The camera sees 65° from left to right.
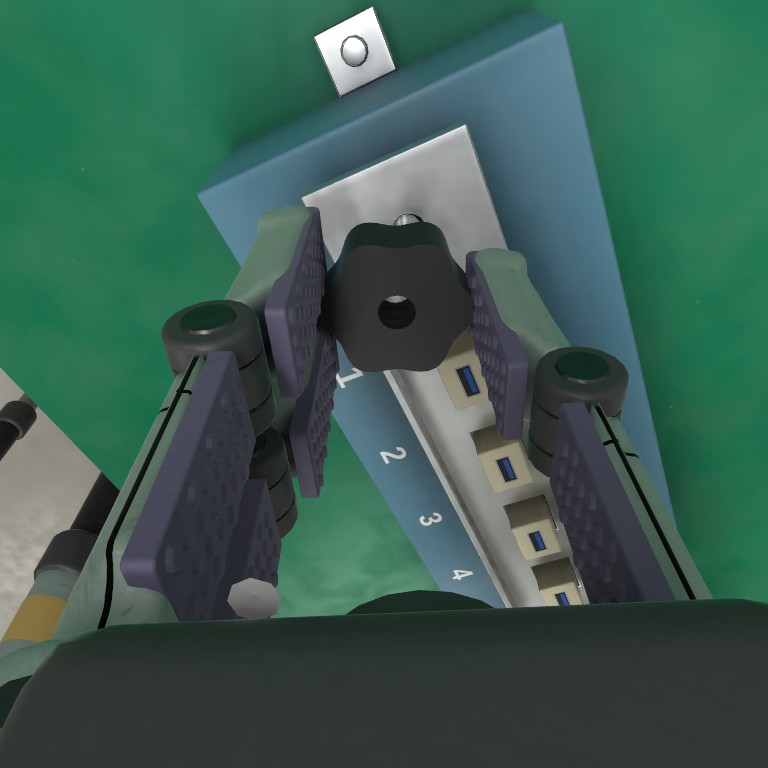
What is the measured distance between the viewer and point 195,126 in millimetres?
231

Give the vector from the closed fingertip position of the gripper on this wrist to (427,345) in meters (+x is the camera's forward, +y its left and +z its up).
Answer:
(0.009, -0.007, -0.004)

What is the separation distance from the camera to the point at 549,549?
24.9cm

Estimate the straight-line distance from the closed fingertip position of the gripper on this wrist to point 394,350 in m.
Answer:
0.01

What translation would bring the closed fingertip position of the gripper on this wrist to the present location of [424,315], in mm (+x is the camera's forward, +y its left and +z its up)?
(4, -6, 3)

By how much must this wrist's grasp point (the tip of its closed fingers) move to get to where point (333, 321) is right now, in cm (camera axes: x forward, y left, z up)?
(0.5, 1.5, 0.2)

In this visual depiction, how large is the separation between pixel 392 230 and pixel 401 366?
0.105 feet

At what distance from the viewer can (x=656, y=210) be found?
0.823 ft

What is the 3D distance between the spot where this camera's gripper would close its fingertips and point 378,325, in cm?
0.7

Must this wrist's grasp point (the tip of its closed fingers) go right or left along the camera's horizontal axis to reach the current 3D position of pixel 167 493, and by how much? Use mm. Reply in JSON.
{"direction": "left", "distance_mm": 27}

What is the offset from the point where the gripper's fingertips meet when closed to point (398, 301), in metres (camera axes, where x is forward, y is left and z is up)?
(0.017, 0.000, 0.008)

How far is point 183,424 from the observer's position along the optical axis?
0.07 m

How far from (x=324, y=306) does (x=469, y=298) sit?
0.03 metres

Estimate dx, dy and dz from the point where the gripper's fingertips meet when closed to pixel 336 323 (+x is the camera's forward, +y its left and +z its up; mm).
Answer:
(5, 14, 1)

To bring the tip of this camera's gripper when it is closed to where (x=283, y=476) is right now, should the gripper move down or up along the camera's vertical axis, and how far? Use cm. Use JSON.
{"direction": "down", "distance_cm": 3.0}

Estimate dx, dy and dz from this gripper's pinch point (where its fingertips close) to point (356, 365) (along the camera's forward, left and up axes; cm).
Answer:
(1.2, 1.0, -0.8)

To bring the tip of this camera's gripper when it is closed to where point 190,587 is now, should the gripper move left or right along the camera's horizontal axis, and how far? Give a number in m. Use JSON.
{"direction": "left", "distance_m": 0.024}

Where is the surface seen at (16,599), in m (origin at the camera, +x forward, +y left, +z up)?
(1.719, 1.057, -0.620)

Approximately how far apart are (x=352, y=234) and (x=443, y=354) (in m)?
0.04

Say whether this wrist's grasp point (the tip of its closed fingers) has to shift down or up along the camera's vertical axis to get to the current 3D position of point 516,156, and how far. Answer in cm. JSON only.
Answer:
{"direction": "up", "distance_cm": 5.8}
